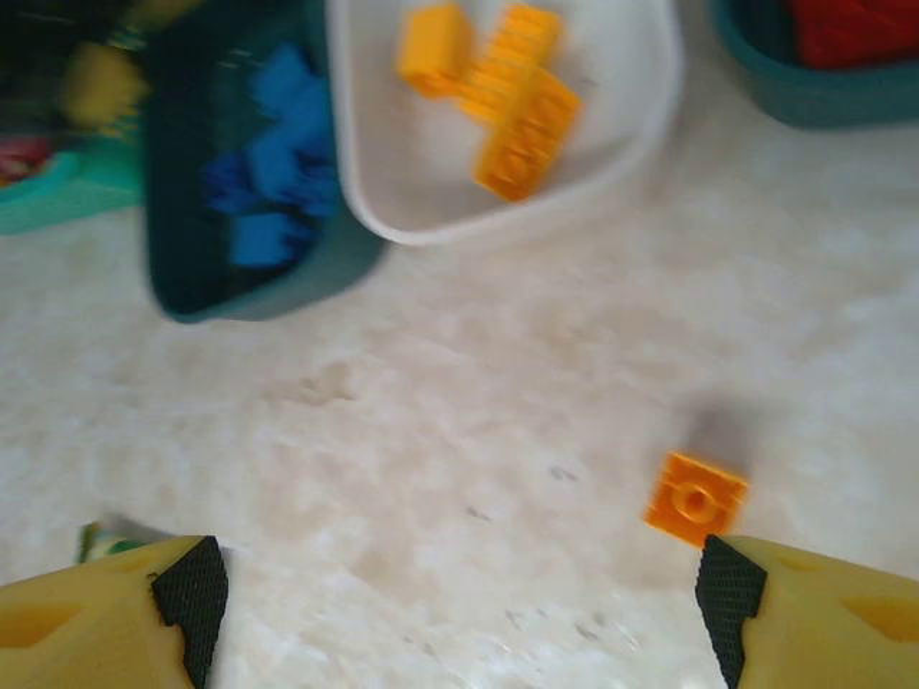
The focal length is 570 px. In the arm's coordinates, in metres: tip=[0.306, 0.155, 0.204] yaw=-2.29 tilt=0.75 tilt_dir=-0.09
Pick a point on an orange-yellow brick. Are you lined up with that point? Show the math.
Orange-yellow brick: pixel (438, 36)
Going straight down, the gripper lands at: (662, 475)
Gap right in the picture ≈ -0.099 m
Gap up in the picture ≈ 0.238 m
Picture right, in the arm's axes = (cos(yaw), sin(yaw)) = (cos(-2.29), sin(-2.29)) = (-0.659, -0.752)
Picture up, in the arm's axes = (-sin(yaw), cos(yaw)) = (0.752, -0.659)
Move = gap right · picture right + gap up · picture up = -0.099 · (-0.659, -0.752) + 0.238 · (0.752, -0.659) = (0.244, -0.082) m
New position = tip + move = (0.306, 0.155) + (0.244, -0.082) = (0.550, 0.073) m
Distance to move = √(0.244² + (-0.082)²) = 0.257 m
Lined up (within 0.02 m)? 0.257 ≥ 0.02, so no
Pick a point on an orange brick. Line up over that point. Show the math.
Orange brick: pixel (697, 501)
Going straight down, the gripper lands at: (662, 475)
Gap right in the picture ≈ 0.019 m
Gap up in the picture ≈ -0.007 m
Picture right, in the arm's axes = (cos(yaw), sin(yaw)) = (cos(-2.29), sin(-2.29)) = (-0.659, -0.752)
Picture up, in the arm's axes = (-sin(yaw), cos(yaw)) = (0.752, -0.659)
Move = gap right · picture right + gap up · picture up = 0.019 · (-0.659, -0.752) + (-0.007) · (0.752, -0.659) = (-0.018, -0.010) m
New position = tip + move = (0.306, 0.155) + (-0.018, -0.010) = (0.288, 0.145) m
Distance to move = √((-0.018)² + (-0.010)²) = 0.021 m
Lined up already (within 0.02 m)? 0.021 ≥ 0.02, so no
